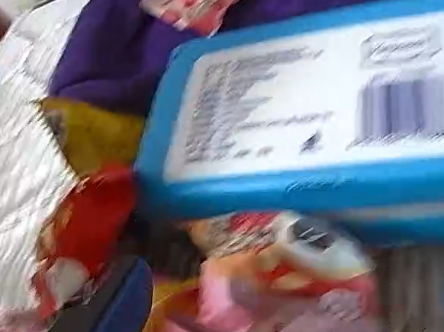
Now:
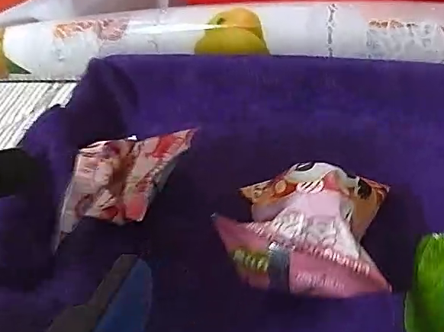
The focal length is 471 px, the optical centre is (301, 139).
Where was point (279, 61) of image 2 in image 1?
out of view
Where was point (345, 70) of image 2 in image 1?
out of view
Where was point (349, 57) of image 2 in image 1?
out of view
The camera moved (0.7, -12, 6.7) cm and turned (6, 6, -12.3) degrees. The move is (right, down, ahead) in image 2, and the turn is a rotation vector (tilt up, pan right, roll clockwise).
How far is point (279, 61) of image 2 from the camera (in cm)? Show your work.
In image 1: out of view, so can't triangulate
Depth by eye ~ 29.9 cm
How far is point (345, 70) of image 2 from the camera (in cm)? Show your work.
In image 1: out of view, so can't triangulate
Depth by eye ~ 29.0 cm
